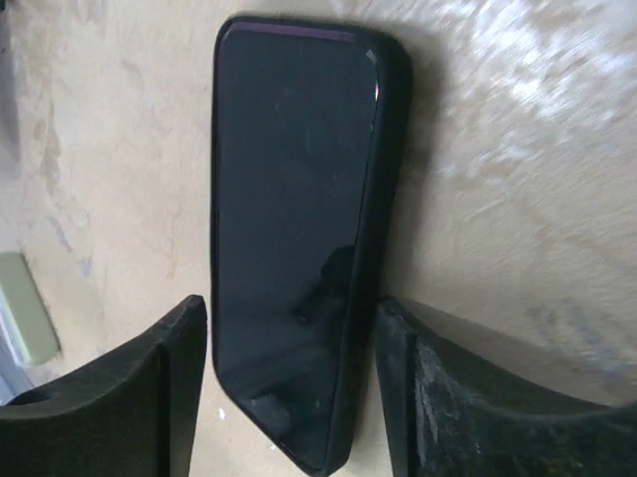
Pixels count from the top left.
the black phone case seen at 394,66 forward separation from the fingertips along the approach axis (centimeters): 2.7
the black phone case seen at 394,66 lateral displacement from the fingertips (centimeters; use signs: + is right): +2.5
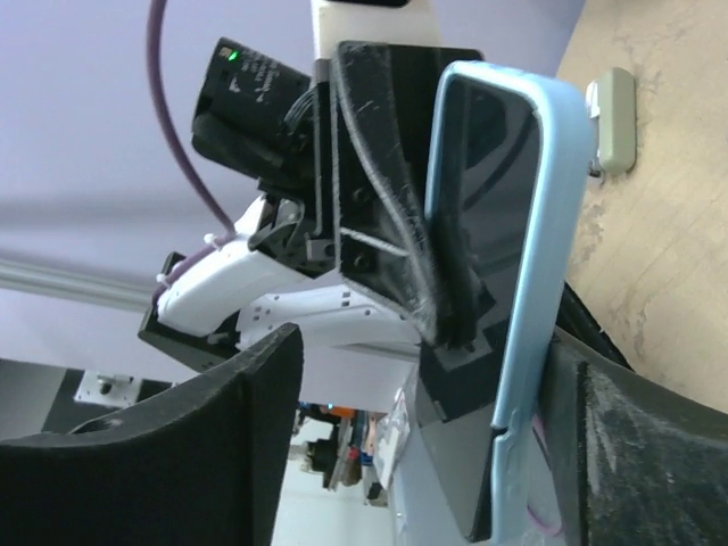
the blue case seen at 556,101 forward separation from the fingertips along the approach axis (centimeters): 1.1
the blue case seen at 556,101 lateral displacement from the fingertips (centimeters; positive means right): +2.9
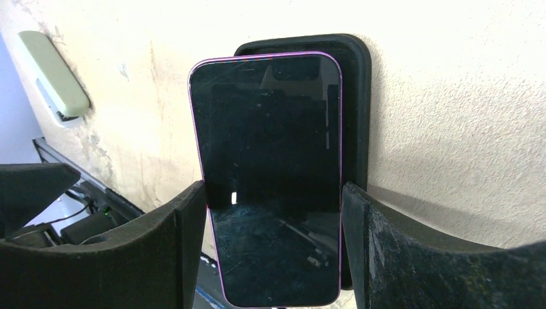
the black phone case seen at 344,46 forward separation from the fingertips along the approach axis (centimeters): 3.4
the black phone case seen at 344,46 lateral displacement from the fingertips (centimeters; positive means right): +3.1
